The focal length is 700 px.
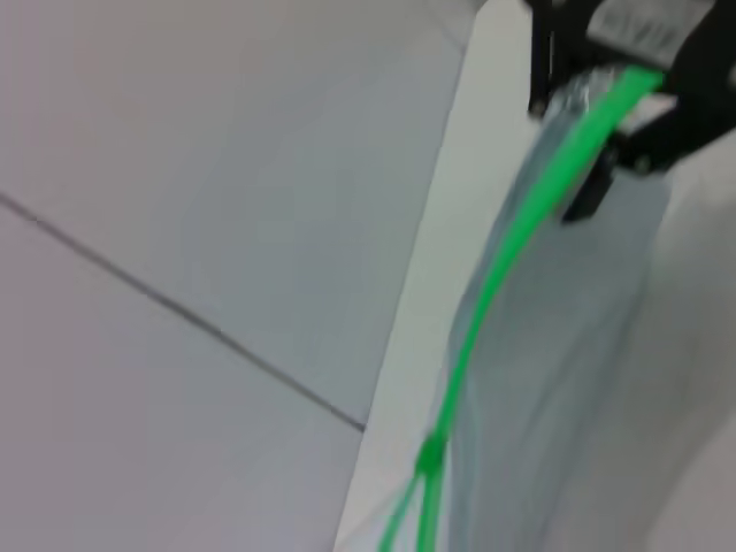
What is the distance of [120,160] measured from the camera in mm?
376

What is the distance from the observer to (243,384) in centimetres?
40.4

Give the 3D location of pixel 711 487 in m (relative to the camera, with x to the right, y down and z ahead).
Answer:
(0.144, 0.086, 0.290)

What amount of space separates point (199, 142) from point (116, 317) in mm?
122

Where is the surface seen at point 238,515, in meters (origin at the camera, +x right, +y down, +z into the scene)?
(-0.066, 0.129, 0.385)

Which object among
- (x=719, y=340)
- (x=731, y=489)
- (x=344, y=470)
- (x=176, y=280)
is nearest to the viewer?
(x=731, y=489)

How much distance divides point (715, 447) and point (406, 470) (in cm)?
17.6

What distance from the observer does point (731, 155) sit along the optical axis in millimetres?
378

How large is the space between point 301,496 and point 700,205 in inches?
10.91

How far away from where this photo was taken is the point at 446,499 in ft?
1.245

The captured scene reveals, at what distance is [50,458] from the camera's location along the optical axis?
0.319m

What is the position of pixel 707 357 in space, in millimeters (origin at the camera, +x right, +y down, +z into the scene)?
(159, 36, 324)

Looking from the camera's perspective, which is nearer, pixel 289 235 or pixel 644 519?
pixel 644 519

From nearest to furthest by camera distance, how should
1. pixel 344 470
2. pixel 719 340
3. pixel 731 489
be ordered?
pixel 731 489
pixel 719 340
pixel 344 470

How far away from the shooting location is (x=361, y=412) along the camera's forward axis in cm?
46.8

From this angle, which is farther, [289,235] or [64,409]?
[289,235]

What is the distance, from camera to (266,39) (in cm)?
47.8

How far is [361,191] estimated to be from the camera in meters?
0.518

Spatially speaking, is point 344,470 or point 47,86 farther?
point 344,470

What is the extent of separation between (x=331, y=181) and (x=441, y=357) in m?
0.147

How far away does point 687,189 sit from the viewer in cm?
38.8

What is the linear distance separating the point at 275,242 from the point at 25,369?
0.171 meters

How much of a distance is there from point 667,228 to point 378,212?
0.211 metres
